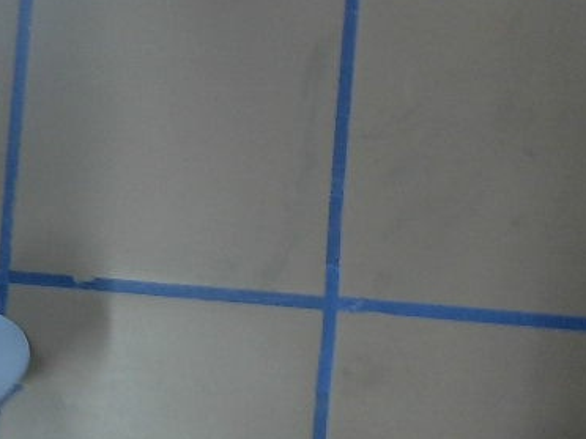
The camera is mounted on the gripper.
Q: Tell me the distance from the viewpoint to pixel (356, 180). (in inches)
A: around 20.7 in
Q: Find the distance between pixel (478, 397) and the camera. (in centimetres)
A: around 50.5 cm
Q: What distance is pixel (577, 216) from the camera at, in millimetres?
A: around 514 mm
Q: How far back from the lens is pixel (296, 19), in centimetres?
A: around 53.8 cm
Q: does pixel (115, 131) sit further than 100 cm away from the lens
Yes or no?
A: no
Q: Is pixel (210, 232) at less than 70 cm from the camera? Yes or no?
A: yes
